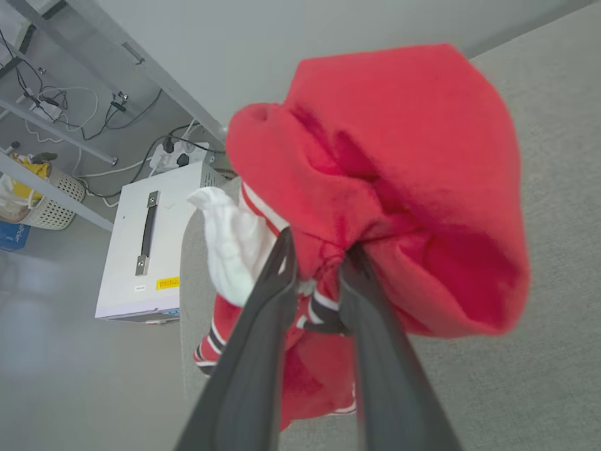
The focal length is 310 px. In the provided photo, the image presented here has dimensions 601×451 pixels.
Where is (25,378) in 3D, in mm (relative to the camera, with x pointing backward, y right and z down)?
(-960, -880, 493)

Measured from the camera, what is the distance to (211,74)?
1.589ft

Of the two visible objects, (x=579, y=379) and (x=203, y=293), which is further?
(x=203, y=293)

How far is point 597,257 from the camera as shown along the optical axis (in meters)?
0.203

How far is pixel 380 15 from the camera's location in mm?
440

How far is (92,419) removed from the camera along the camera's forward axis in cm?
80.8

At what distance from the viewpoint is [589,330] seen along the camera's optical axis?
193mm

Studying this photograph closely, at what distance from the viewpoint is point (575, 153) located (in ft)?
0.756

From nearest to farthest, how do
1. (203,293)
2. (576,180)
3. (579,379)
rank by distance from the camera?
1. (579,379)
2. (576,180)
3. (203,293)

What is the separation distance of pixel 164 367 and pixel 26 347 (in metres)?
0.624

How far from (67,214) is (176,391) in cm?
79.4

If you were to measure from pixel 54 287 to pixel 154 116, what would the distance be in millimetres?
707

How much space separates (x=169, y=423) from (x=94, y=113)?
1.322m

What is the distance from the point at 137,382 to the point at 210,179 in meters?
0.558

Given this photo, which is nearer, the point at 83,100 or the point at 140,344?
the point at 140,344

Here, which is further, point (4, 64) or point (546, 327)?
point (4, 64)

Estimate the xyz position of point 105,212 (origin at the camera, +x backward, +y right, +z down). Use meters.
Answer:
(-1.072, -0.688, -0.048)

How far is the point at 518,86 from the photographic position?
0.900 feet

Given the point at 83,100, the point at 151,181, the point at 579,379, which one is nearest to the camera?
the point at 579,379

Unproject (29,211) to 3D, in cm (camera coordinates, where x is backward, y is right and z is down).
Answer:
(-102.9, -93.3, -4.8)

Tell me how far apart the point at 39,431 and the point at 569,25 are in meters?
1.435

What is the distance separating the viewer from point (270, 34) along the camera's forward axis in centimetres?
44.0

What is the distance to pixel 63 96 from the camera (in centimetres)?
154.6
